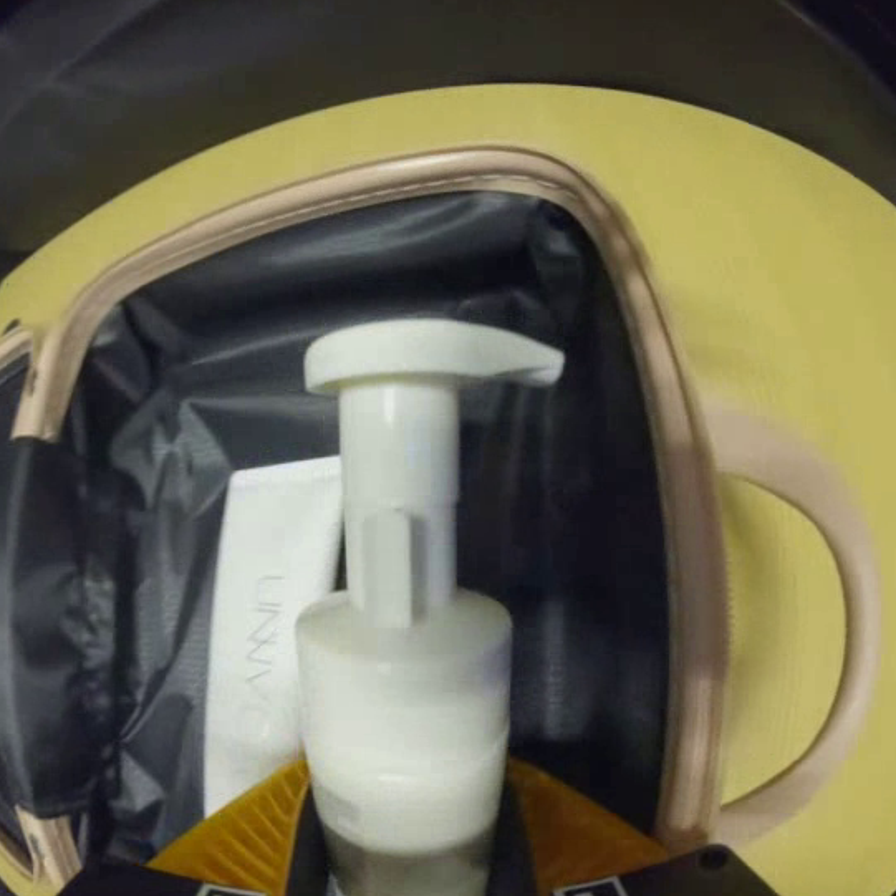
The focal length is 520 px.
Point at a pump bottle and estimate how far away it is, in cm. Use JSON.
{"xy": [404, 742], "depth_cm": 9.4}
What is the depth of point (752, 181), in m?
0.19
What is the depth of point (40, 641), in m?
0.20
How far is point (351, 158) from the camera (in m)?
0.26
